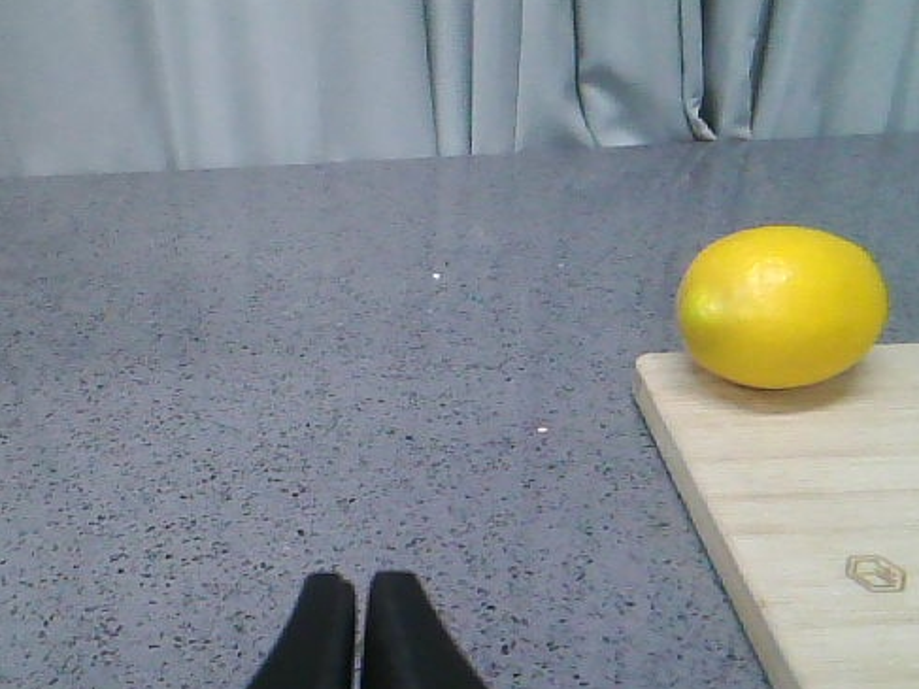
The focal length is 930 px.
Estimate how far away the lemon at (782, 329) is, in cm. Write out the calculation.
Actual size ≈ 6.2 cm
Endpoints: (782, 225), (782, 387)
Size in the image = 387 - 225 = 162 px
Depth = focal length * actual size / size in the image = 930 * 6.2 / 162 = 35.6 cm
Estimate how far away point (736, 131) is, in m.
0.69
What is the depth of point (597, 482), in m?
0.37
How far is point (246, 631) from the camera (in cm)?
31.0
